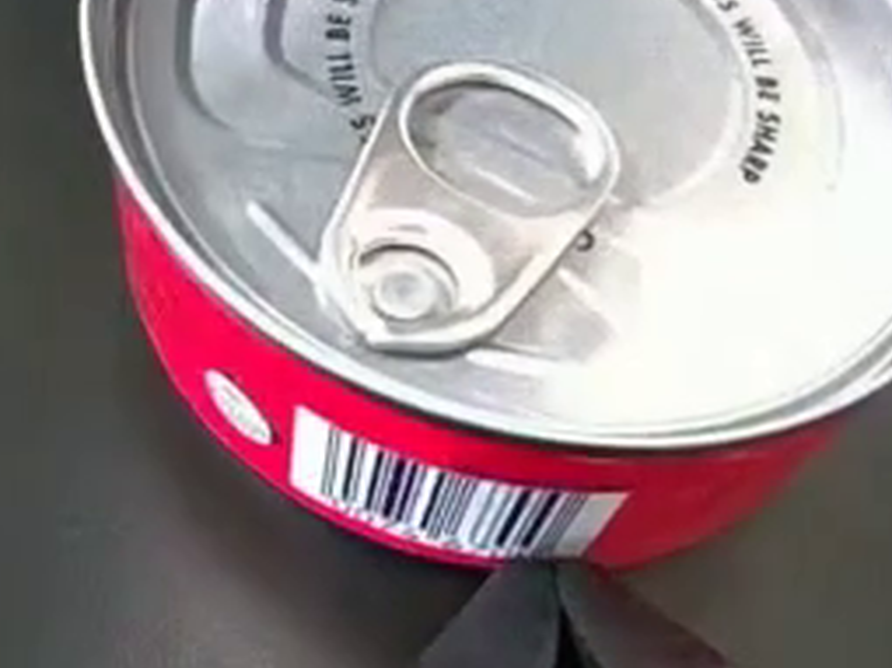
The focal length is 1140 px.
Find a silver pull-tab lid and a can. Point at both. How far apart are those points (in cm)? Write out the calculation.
Silver pull-tab lid: pixel (484, 183), depth ≈ 10.0 cm
Can: pixel (543, 61), depth ≈ 10.7 cm
Offset across the image ≈ 1.4 cm
Depth offset = 10.7 - 10.0 = 0.7 cm
Straight-line distance = sqrt(offset across the image^2 + depth offset^2) = sqrt(1.4^2 + 0.7^2) = 1.6 cm
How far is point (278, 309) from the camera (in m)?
0.093
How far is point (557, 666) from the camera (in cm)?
8.4
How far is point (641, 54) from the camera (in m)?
0.108
